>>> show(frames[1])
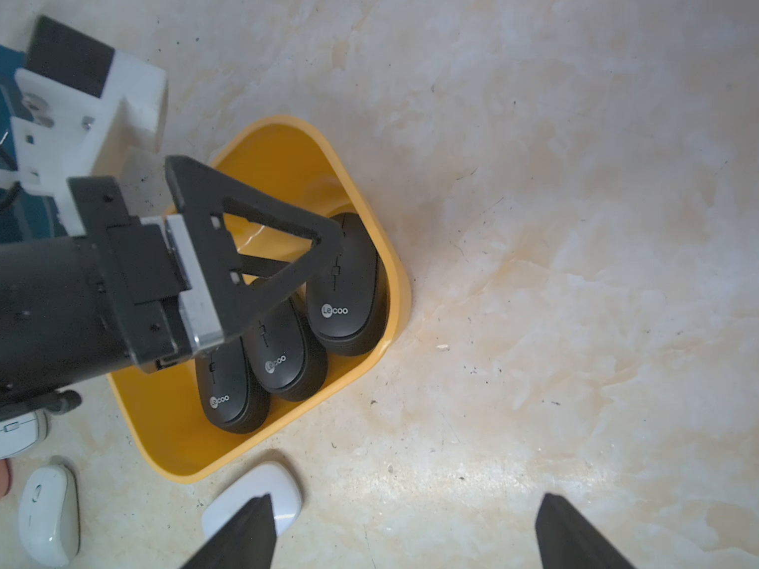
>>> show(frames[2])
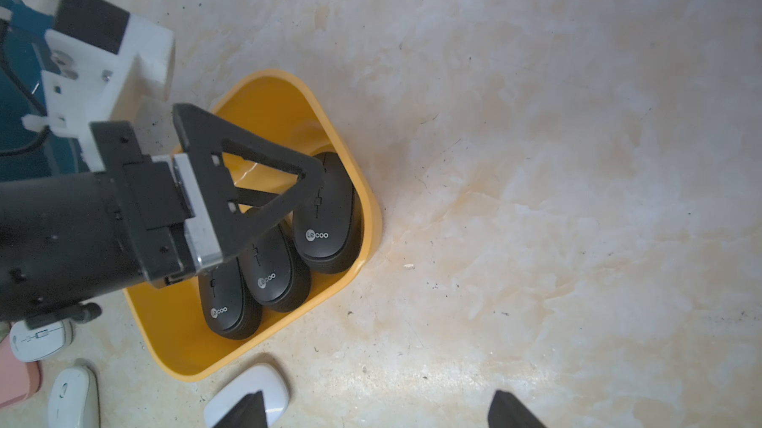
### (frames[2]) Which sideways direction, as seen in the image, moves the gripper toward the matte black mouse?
Left.

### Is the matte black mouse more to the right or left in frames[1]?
Left.

